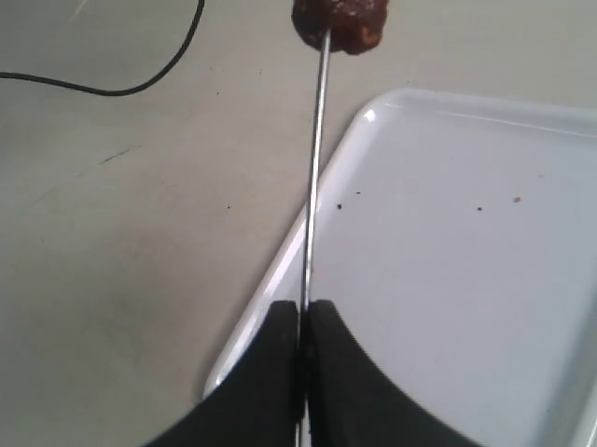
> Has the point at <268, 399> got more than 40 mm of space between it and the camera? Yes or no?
yes
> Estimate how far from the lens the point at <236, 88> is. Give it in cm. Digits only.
44.5
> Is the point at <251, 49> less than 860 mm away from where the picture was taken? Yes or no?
yes
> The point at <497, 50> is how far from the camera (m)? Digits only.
0.311
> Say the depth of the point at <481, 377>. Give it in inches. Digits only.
8.8
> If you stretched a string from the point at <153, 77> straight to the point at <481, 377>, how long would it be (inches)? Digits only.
18.3
